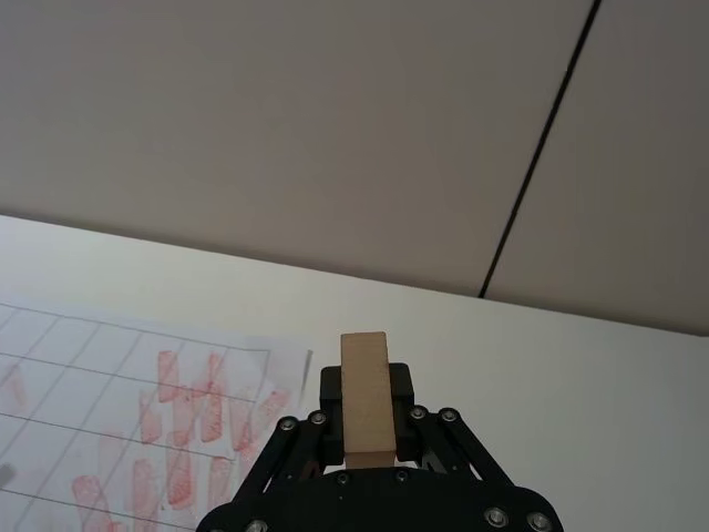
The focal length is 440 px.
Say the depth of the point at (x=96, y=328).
32.1 cm.
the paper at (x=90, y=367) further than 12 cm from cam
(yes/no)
Yes.
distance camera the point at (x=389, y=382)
15.3 cm.
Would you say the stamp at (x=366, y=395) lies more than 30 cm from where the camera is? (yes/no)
No.
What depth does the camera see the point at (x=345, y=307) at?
35.9 cm.
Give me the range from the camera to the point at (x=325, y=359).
32.3 cm.
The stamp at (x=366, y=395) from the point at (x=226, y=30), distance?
26.8 cm.
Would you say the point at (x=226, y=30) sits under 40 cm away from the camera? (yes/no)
Yes.
